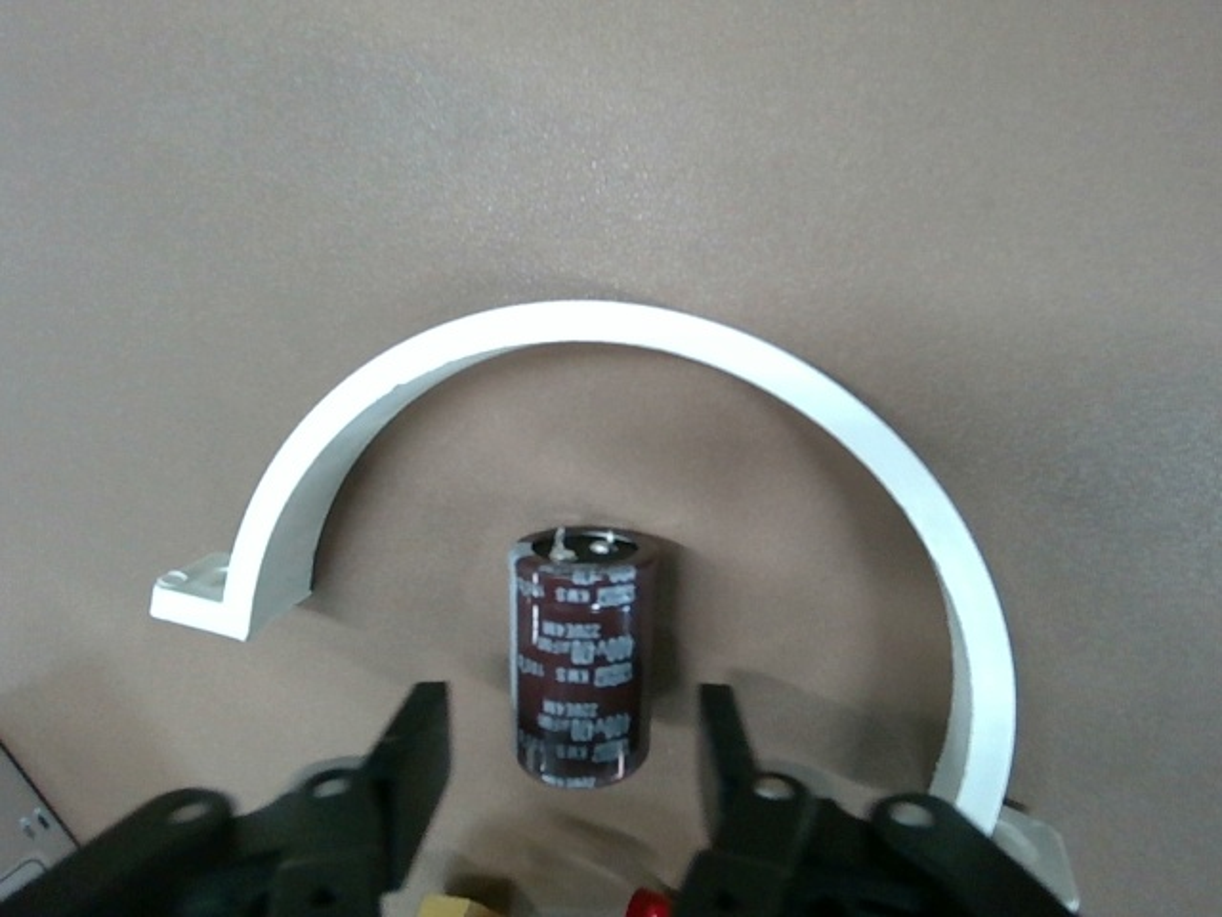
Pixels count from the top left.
How much is the width of the upright electrolytic capacitor located at (581, 656) in inches? Format: JSON
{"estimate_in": 1.1}

Please tell me how long the upright electrolytic capacitor located at (581, 656) is. (in inches) Format: JSON
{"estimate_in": 2.1}

How far are the upright electrolytic capacitor located at (581, 656) and the white curved bracket located at (631, 335) from each other in inches? Format: JSON
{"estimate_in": 2.4}

